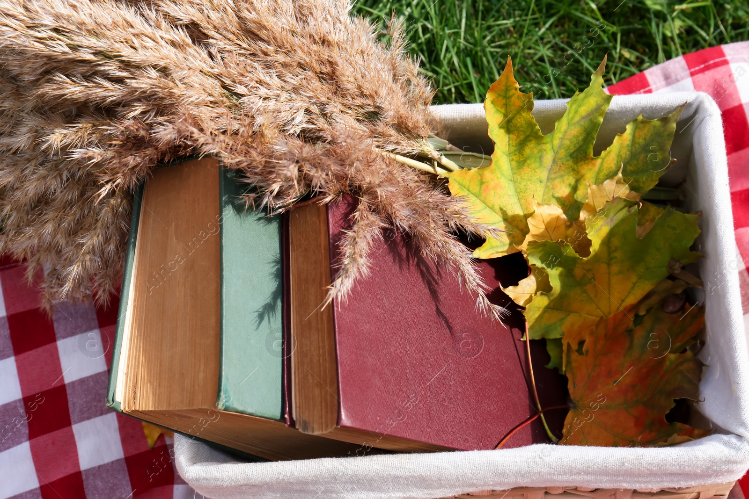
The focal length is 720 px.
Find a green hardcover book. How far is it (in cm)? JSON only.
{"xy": [196, 315], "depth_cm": 40.9}
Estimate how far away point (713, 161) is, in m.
0.453
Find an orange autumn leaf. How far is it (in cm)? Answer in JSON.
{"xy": [633, 380], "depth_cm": 46.8}
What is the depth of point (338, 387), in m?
0.376
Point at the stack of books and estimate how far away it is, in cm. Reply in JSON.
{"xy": [302, 352], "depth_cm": 40.1}
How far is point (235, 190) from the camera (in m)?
0.412
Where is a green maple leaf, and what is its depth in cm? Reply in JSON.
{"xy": [552, 159], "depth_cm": 47.0}
